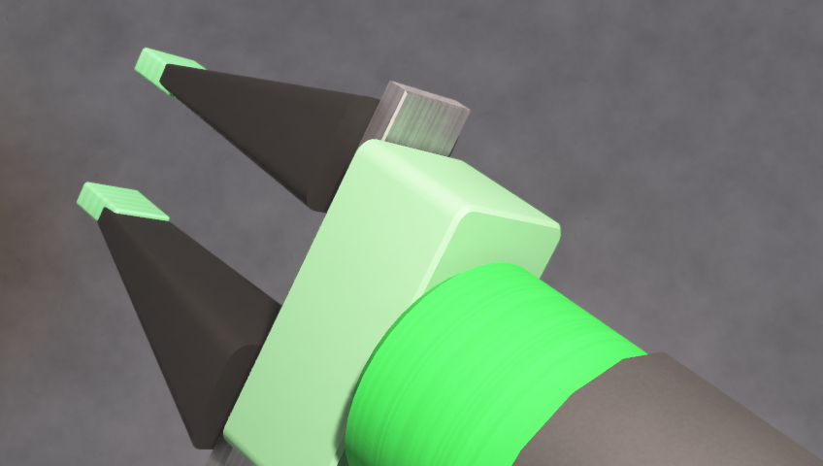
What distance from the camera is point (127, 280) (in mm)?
348

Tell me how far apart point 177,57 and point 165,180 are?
115.0 centimetres

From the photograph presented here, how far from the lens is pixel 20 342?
4.747ft

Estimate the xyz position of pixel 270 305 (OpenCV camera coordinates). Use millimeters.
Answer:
(-35, 18, 347)

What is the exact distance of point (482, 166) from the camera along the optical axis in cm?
150.2

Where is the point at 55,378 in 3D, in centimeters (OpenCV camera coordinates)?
(-35.9, 14.7, 143.6)

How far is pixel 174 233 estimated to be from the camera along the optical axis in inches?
14.37

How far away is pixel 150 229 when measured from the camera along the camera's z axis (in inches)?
14.14

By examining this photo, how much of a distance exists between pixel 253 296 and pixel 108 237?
0.137 ft

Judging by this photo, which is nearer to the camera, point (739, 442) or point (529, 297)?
point (739, 442)

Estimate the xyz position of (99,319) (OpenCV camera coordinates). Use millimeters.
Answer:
(-319, 89, 1454)

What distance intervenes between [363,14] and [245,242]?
11.31 inches

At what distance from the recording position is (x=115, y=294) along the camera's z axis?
1.461 meters

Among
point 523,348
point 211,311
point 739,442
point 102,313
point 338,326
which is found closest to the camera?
point 739,442

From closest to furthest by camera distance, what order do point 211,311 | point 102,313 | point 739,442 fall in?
point 739,442 < point 211,311 < point 102,313

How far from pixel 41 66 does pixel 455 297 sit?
133.7 cm

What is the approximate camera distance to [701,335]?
4.750 ft

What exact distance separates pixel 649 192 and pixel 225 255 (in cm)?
44.8

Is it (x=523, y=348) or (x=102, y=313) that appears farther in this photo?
(x=102, y=313)

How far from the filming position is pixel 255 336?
32.3 cm

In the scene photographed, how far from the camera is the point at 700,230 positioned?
148.1 cm

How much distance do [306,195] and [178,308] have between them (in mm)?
48

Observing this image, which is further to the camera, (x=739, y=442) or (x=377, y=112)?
(x=377, y=112)
